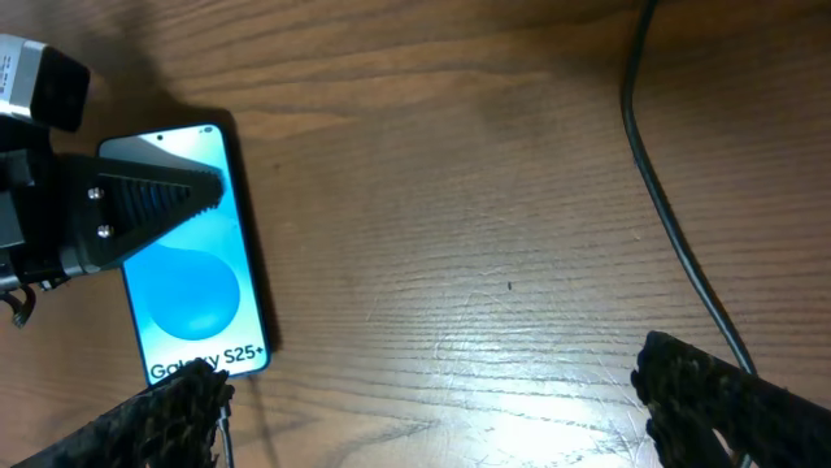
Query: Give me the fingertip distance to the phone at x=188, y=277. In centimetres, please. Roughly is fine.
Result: 21 centimetres
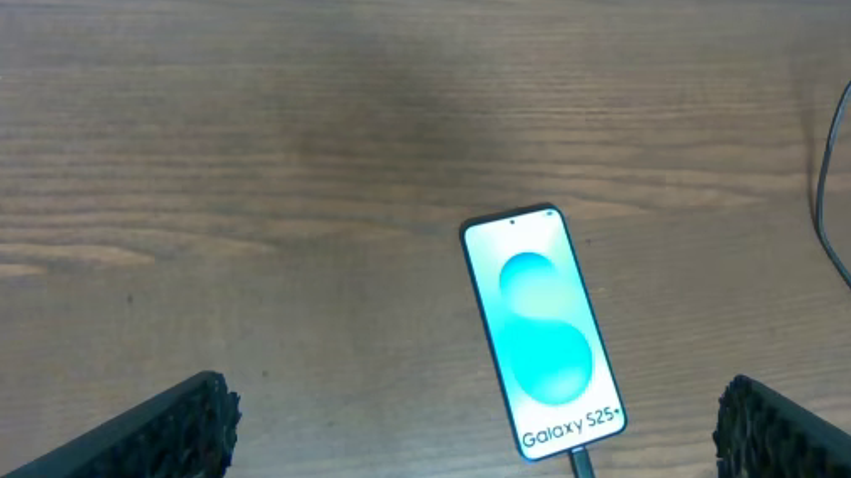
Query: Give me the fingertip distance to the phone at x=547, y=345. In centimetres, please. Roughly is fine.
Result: 28 centimetres
